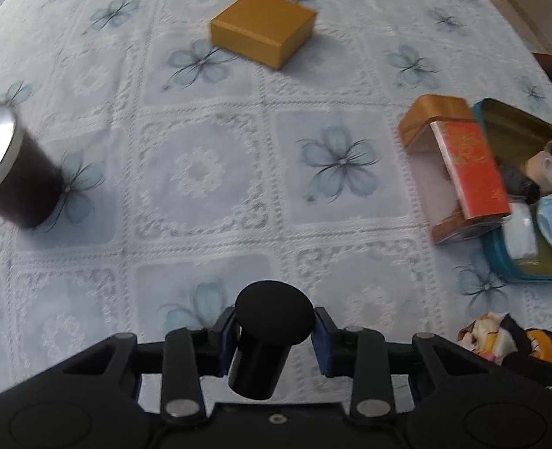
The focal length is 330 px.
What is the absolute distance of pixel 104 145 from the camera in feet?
0.911

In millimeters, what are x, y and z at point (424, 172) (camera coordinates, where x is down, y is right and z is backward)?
(-53, 148, -301)

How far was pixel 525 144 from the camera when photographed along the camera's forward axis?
13.25 inches

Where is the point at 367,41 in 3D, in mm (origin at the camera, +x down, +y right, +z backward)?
(-233, 115, -357)

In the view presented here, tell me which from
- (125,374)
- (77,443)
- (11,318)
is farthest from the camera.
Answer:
(11,318)

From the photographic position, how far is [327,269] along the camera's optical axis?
10.28 inches

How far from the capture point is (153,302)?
9.42 inches

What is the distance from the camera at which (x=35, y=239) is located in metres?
0.242

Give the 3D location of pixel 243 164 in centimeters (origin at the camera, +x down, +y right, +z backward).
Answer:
(-5.3, -2.9, -28.4)

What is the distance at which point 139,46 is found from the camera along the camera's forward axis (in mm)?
323

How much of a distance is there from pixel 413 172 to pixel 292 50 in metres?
0.183

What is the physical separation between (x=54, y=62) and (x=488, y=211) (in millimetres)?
503

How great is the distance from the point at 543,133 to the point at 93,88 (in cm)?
58.1

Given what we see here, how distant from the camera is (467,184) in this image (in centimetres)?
22.7

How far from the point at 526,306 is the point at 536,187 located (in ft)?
0.441

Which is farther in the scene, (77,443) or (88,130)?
(88,130)

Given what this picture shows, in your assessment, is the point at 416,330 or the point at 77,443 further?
the point at 416,330

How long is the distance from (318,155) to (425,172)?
11.2 cm

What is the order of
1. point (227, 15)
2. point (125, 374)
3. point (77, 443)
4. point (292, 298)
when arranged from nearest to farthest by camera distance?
1. point (77, 443)
2. point (125, 374)
3. point (292, 298)
4. point (227, 15)

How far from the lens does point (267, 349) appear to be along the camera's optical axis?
0.135 metres

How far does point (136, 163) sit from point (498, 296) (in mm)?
373

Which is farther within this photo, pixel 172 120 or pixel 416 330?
pixel 172 120

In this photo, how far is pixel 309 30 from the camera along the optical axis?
1.081 ft
